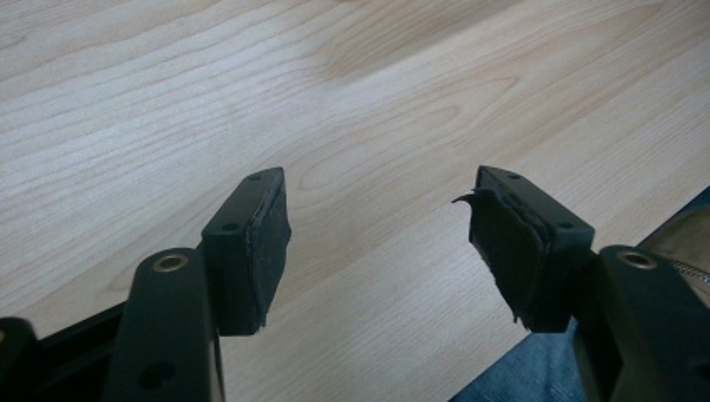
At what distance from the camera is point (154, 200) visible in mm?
171

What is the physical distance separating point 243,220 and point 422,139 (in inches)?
5.70

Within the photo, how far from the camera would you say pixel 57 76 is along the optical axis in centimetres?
17.4

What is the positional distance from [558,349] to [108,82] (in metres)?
0.340

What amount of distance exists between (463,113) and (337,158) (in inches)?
3.20

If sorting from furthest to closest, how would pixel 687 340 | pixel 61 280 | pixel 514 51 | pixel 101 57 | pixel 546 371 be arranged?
1. pixel 546 371
2. pixel 514 51
3. pixel 101 57
4. pixel 61 280
5. pixel 687 340

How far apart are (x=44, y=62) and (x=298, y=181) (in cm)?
13.5

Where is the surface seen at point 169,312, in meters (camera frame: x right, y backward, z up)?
(-0.032, -0.062, -0.019)

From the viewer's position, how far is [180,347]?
0.055 m

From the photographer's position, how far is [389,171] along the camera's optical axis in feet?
0.647

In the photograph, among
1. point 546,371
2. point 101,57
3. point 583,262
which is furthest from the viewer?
point 546,371

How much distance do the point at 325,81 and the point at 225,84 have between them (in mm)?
53

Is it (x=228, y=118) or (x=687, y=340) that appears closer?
(x=687, y=340)

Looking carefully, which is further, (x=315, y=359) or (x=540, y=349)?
(x=540, y=349)

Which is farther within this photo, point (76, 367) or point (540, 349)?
point (540, 349)

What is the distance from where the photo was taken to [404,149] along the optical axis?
0.662ft

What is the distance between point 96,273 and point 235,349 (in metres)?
0.070

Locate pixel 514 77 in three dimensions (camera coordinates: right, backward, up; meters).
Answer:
(0.100, -0.227, 0.077)

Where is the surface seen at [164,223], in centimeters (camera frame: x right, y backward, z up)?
(-8.9, -17.0, -1.0)

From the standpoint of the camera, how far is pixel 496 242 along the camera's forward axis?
96mm

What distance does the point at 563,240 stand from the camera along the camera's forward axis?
0.243 ft

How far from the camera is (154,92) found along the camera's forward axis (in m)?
0.181

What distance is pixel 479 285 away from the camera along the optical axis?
0.194 metres
